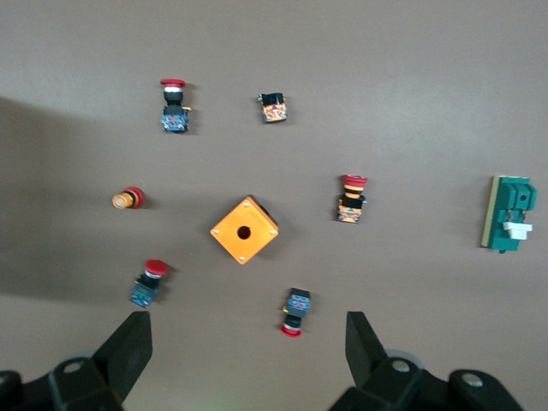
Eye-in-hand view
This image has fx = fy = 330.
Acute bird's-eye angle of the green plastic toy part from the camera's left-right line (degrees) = 87
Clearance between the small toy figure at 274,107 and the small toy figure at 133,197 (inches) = 9
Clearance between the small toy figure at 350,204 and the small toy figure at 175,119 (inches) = 10
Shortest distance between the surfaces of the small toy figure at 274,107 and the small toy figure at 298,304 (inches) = 11
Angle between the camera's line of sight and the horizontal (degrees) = 80
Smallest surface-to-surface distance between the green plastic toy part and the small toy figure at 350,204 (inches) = 8
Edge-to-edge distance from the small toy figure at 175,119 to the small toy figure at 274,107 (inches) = 4
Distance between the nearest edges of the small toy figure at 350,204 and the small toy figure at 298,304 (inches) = 5
